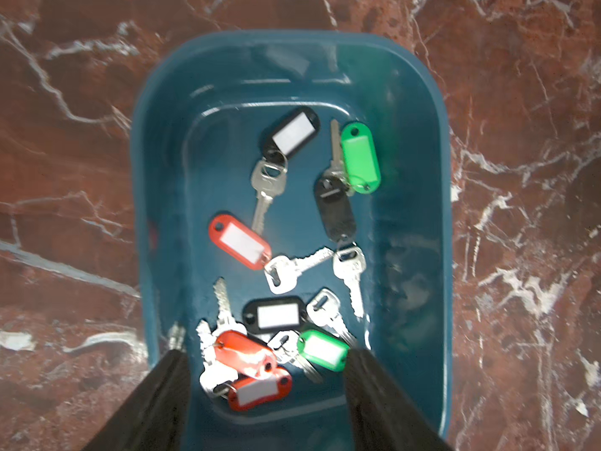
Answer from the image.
What would you say the width of the lone red tag seen at x=241, y=246 is?
A) 1.1 cm
B) 0.3 cm
C) 2.2 cm
D) 0.5 cm
Answer: C
What's the distance between the storage box seen at x=411, y=196 and the lone red tag seen at x=241, y=246?
A) 7.8 cm
B) 11.6 cm
C) 17.3 cm
D) 5.3 cm
Answer: B
Distance of the keys seen at x=275, y=315 from the lens?
A) 20.8 cm
B) 36.6 cm
Answer: A
